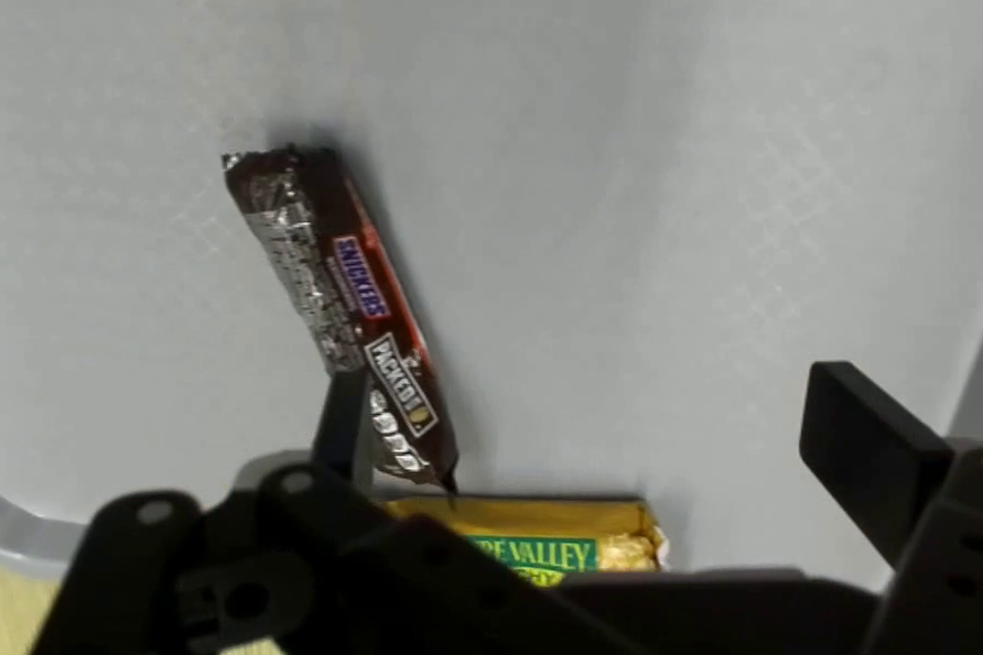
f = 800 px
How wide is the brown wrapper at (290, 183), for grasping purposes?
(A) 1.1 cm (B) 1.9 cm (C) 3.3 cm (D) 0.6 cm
C
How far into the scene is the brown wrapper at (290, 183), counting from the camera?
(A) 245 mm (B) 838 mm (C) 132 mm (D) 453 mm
A
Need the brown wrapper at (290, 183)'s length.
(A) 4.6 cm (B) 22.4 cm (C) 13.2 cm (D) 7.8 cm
C
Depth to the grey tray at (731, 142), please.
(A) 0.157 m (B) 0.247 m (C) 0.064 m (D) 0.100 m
B
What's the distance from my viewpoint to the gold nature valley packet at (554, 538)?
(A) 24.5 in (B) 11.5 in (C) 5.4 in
B
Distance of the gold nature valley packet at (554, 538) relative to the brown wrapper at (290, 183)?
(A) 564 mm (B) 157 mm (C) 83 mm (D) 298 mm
B
